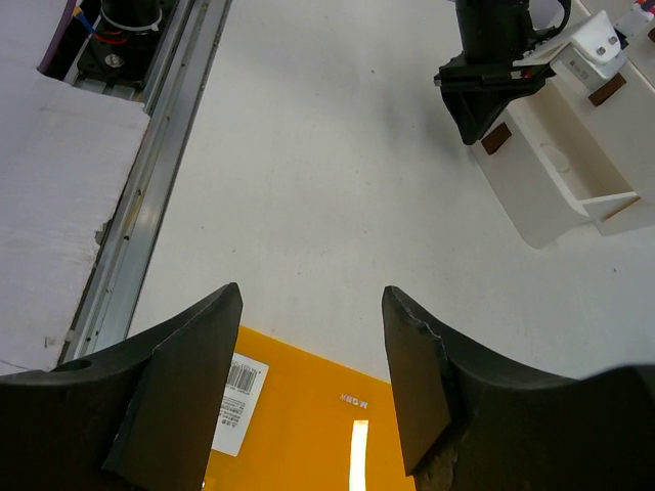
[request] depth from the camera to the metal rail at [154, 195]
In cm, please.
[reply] roughly 39.2 cm
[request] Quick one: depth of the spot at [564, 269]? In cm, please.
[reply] roughly 47.7 cm
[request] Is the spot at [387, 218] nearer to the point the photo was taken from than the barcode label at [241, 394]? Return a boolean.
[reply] false
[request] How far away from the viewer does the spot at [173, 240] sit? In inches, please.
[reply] roughly 14.6 in
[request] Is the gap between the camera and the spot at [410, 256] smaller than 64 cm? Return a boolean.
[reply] true
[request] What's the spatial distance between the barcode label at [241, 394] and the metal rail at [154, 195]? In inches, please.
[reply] roughly 8.3 in
